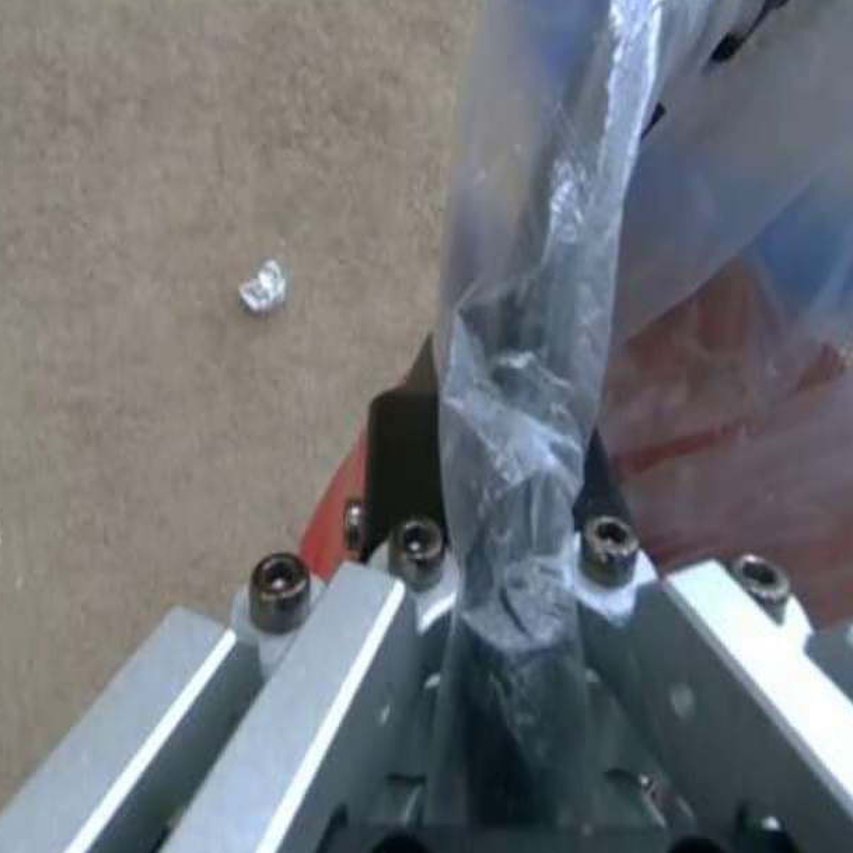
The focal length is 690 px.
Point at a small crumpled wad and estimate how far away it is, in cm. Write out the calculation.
Position in the image: (264, 285)
Opposite edges: (245, 308), (285, 273)
Apparent span = √((285 - 245)² + (308 - 273)²) = 53 px
True span ≈ 3.7 cm
Distance = focal length × true span / apparent span = 690 × 3.7 / 53 = 48.2 cm
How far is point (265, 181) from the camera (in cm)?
53.7
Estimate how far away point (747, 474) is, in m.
0.201
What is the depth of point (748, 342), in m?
0.188
